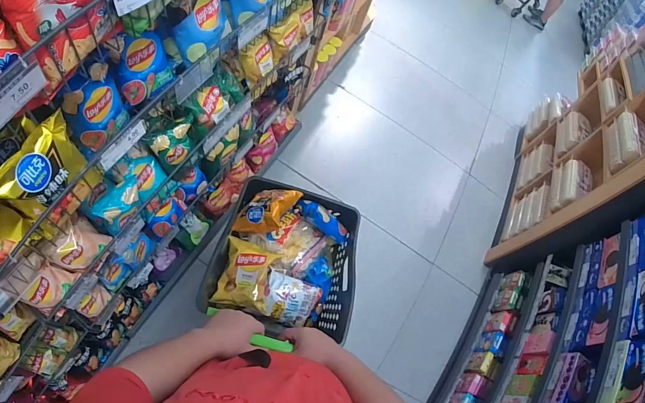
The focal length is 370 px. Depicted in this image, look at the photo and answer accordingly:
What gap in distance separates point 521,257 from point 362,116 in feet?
3.59

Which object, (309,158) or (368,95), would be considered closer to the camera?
(309,158)

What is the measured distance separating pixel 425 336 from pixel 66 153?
1.56 meters

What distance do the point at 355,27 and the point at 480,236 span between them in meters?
1.37

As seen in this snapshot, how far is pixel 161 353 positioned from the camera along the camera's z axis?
0.47 meters

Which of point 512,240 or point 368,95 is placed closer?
point 512,240

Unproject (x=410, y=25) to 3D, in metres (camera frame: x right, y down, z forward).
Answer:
(0.665, -1.237, 2.364)

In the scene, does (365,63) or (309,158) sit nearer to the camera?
(309,158)

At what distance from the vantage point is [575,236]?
122.5cm

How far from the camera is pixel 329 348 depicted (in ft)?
1.99

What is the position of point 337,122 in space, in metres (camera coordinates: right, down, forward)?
(0.081, -0.408, 1.881)

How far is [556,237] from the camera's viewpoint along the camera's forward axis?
1.30 meters

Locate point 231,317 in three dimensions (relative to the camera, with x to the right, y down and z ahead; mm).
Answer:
(-155, 205, 611)

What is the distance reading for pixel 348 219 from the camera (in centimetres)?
115.6

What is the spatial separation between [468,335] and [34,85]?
1.75 m

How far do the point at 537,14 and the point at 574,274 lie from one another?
9.586 feet

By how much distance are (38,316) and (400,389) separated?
140.1 cm

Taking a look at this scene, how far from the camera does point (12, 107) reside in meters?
0.28

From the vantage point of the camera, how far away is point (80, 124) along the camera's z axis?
1.665 ft

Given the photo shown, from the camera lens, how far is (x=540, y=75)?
2.53m

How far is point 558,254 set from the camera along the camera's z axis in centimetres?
132.9
